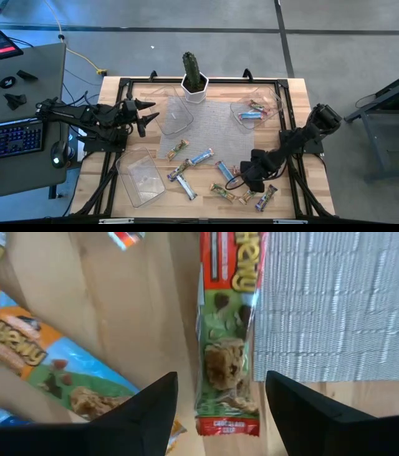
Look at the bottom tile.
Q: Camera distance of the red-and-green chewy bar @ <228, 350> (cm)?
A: 9.7
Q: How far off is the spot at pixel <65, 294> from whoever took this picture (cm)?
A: 11.5
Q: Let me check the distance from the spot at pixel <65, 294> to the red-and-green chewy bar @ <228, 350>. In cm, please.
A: 9.7
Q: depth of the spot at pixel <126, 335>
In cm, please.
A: 12.0
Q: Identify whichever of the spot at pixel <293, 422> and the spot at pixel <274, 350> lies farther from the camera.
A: spot at pixel <274, 350>
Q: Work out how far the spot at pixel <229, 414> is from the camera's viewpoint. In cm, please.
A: 10.3
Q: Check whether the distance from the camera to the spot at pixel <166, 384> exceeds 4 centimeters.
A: Yes
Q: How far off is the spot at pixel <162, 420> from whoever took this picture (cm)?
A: 7.9
